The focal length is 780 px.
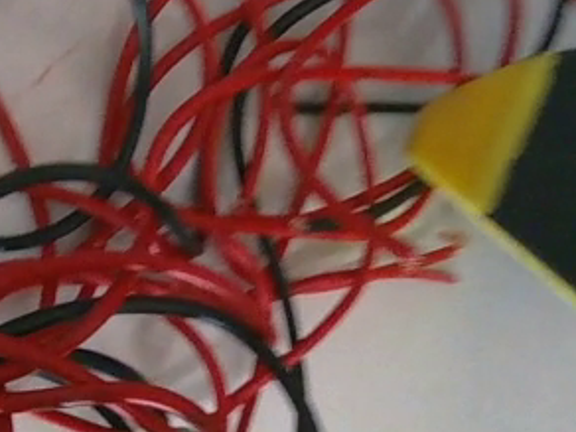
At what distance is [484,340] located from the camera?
0.764 feet

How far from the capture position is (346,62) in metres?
0.201

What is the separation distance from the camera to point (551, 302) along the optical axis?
248mm

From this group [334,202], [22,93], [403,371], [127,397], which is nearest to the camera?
[127,397]

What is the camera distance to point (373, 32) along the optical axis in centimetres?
20.7

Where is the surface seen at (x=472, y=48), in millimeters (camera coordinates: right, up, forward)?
(49, 45, 226)

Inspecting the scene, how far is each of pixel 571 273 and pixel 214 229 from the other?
0.227ft

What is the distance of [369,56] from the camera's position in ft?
0.678

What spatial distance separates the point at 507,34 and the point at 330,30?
0.066 m

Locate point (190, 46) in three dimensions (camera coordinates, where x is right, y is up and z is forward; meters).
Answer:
(-0.022, 0.037, 0.173)

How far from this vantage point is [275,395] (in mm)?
193

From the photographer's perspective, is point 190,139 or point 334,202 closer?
point 190,139

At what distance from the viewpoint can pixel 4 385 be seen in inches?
5.16

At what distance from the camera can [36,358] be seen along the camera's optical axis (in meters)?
0.126

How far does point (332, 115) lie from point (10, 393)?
10.4cm

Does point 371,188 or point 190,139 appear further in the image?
point 371,188

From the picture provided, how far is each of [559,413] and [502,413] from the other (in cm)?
2.5

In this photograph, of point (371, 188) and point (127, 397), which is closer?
point (127, 397)

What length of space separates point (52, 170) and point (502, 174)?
8.8 centimetres

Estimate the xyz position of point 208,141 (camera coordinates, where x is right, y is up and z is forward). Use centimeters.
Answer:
(-1.8, 1.6, 17.1)

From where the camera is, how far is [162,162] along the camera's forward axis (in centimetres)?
16.4

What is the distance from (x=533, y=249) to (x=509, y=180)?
0.048 ft

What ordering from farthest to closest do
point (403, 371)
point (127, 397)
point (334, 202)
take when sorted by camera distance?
1. point (403, 371)
2. point (334, 202)
3. point (127, 397)
